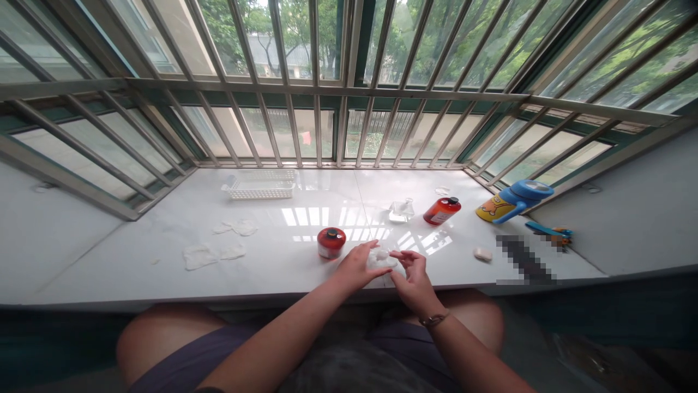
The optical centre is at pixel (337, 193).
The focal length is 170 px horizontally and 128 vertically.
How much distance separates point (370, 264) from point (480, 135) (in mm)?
929

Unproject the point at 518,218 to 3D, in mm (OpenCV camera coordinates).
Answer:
(702, 127, 653)

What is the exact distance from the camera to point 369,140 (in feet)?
13.403

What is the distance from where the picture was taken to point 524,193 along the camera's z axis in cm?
51.6

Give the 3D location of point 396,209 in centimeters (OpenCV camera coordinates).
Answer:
(20.5, 7.1, 58.5)

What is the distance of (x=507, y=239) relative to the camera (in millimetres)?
525

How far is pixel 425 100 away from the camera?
0.619 meters

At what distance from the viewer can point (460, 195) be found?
856mm

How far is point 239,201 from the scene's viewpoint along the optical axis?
2.212 feet

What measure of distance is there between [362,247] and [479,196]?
73.5cm

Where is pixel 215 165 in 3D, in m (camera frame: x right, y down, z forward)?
(-0.608, -0.189, 0.838)

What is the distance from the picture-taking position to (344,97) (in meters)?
0.593

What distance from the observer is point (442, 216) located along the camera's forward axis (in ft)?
1.810

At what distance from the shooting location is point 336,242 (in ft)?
1.387
